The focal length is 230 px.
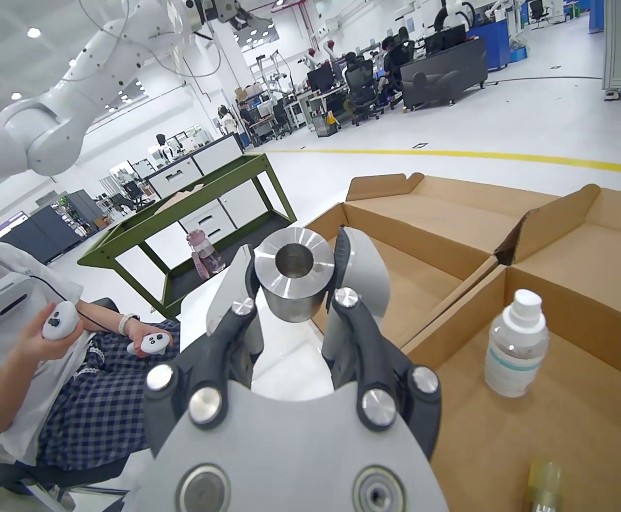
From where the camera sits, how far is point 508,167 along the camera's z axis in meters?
1.458

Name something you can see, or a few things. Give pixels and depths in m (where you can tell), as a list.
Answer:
- small brass fitting (542,485)
- white bottle (514,349): 0.159 m
- shiny metal cylinder (293,277)

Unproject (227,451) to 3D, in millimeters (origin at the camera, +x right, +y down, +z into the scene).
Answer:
(-16, 46, 49)

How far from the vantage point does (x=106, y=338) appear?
63.4cm

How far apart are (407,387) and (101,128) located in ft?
25.040

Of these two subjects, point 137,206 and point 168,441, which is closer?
point 168,441

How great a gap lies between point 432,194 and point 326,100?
5.038 meters

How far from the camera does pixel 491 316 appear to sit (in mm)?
265

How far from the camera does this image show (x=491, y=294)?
248mm

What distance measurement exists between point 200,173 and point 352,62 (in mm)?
4027

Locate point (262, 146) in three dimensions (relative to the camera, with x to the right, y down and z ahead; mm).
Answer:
(-1087, -2703, 6247)

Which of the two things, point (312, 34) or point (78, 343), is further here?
point (312, 34)

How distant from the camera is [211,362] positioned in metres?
0.068

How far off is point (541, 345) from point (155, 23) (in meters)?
0.723

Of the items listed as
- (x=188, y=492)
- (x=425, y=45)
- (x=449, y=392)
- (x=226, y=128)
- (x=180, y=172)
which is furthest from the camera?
(x=226, y=128)

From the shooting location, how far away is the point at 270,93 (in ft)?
18.770

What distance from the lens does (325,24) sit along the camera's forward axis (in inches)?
238.71

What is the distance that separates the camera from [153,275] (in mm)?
2509
